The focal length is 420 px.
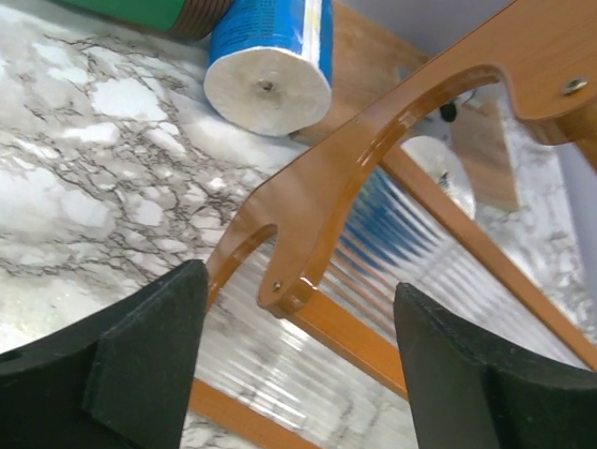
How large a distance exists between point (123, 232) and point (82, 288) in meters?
0.05

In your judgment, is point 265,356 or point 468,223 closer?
point 468,223

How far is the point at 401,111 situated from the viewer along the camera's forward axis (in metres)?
0.21

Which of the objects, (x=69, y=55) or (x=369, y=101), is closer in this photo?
(x=69, y=55)

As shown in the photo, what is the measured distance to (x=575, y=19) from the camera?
142mm

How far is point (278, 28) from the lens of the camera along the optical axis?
12.86 inches

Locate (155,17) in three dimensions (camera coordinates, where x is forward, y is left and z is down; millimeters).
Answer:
(345, 115, -166)

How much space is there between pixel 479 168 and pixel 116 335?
641 millimetres

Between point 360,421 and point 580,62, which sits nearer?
point 580,62

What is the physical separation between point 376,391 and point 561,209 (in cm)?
62.1

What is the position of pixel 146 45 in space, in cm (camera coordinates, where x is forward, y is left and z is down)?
(38.0, 13.5, -15.8)

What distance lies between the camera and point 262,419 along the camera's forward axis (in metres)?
0.32

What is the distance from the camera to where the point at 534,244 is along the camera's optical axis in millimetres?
693

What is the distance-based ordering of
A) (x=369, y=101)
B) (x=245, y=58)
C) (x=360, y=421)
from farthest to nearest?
(x=369, y=101)
(x=360, y=421)
(x=245, y=58)

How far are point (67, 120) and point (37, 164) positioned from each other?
4.3 cm

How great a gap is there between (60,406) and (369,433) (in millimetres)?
380

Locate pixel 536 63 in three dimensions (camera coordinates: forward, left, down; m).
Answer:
(0.144, -0.083, -0.056)

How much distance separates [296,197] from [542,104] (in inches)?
5.72

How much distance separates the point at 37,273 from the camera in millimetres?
280

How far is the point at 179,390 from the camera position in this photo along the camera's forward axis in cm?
12.4

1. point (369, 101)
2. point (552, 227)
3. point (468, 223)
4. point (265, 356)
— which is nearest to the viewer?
point (468, 223)

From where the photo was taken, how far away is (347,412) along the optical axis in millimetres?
384

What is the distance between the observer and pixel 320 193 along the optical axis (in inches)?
9.10
